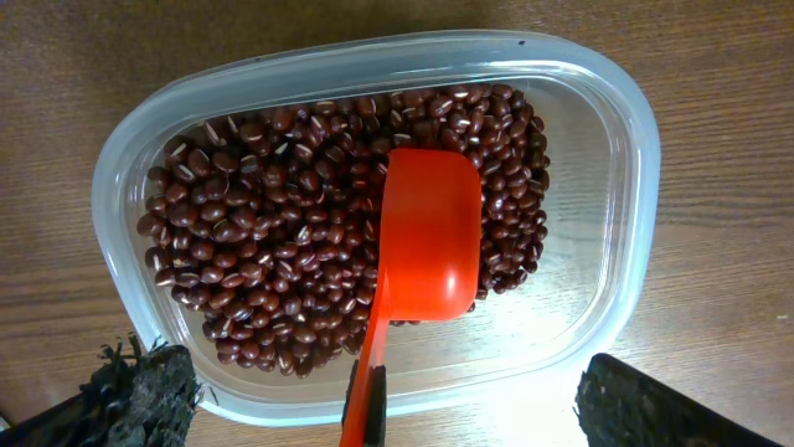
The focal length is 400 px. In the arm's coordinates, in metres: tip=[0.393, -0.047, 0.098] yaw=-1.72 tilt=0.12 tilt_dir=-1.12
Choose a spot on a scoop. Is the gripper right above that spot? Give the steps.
Scoop: pixel (428, 266)
Spot straight below the gripper: (383, 299)
Gap right in the image ≈ 0.013 m
Gap up in the image ≈ 0.012 m
Image right, in the arm's axes = (cos(yaw), sin(yaw)) = (cos(-1.72), sin(-1.72)) = (-0.149, -0.989)
Image up, in the arm's axes = (-sin(yaw), cos(yaw)) = (0.989, -0.149)
Move = gap right · image right + gap up · image up = 0.013 · (-0.149, -0.989) + 0.012 · (0.989, -0.149) = (0.010, -0.015) m
New position = tip + move = (0.393, -0.047) + (0.010, -0.015) = (0.403, -0.062) m
Distance to move = √(0.010² + (-0.015)²) = 0.018 m
Lined up (within 0.02 m)? 0.018 < 0.02, so yes
